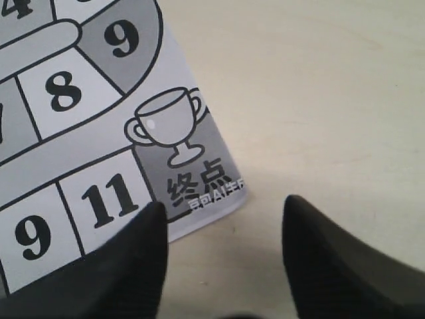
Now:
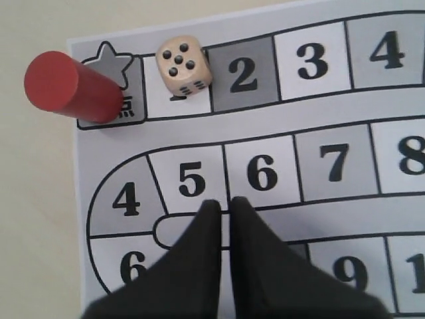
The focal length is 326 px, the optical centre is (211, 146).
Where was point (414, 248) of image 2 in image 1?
[86, 184]
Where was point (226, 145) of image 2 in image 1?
out of view
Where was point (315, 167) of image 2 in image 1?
out of view
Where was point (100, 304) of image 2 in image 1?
on the gripper
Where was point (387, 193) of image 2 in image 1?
[48, 139]
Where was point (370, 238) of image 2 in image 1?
[42, 190]
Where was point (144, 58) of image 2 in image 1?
out of view
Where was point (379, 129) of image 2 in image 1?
[26, 79]
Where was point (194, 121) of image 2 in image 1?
out of view
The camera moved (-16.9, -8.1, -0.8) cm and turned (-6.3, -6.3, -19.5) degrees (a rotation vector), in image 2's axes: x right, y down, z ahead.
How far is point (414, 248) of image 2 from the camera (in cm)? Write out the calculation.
Match in image 1: (86, 184)
Lens distortion: small
Corrected for the turn = (86, 184) rotated by (6.3, 6.3, 19.5) degrees = (126, 112)
Disparity in x = 126 - 414 = -288 px
Pixels from centre = 126 - 211 = -85 px
Depth = (focal length * move right - pixels from centre * move ahead) / disparity = (326 * (-16.9) - (-85) * (-0.8)) / (-288) = (-5509.4 - 68) / (-288) = -5577.4 / (-288) = 19.4 cm
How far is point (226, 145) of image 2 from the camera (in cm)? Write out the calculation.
Match in image 1: out of view, so can't triangulate
Estimated depth ≈ 22.1 cm
